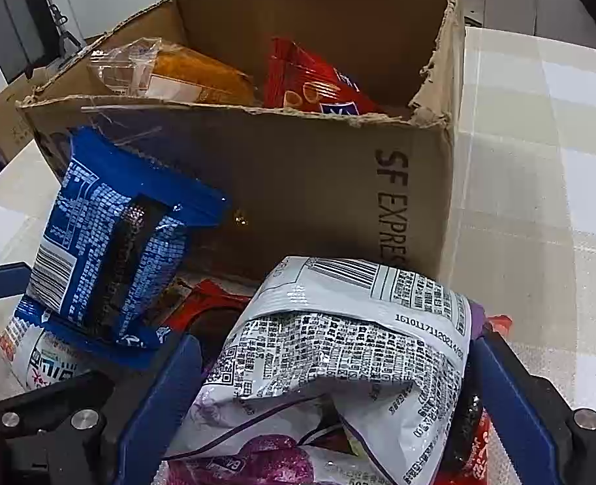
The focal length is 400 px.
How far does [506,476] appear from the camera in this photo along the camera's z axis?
0.126 meters

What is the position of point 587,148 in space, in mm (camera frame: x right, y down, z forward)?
(220, -72, 242)

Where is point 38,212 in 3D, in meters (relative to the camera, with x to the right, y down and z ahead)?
(-0.233, -0.025, 0.304)

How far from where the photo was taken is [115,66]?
206mm

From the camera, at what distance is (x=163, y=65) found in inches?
8.36

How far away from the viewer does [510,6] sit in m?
1.272

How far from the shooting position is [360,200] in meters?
0.127

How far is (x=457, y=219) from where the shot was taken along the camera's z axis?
0.720 ft

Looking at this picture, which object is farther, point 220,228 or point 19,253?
point 19,253

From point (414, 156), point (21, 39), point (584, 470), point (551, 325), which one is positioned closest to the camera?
point (584, 470)

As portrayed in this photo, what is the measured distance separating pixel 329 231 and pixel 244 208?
0.035 metres

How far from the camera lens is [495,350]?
3.68 inches

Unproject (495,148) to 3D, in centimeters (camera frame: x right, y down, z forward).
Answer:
(14.0, -6.8, 25.7)

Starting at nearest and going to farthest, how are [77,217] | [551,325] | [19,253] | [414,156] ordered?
[414,156], [77,217], [551,325], [19,253]

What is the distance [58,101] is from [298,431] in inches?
6.57

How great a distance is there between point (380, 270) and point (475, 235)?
114 millimetres

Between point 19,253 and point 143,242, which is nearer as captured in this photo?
point 143,242

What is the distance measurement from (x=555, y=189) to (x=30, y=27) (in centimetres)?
330.2

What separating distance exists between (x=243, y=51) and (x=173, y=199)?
0.190m

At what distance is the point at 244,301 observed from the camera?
0.186m

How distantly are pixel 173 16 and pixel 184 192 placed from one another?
20.2 centimetres

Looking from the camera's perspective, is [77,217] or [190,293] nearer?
[77,217]

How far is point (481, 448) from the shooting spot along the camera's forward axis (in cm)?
12.1
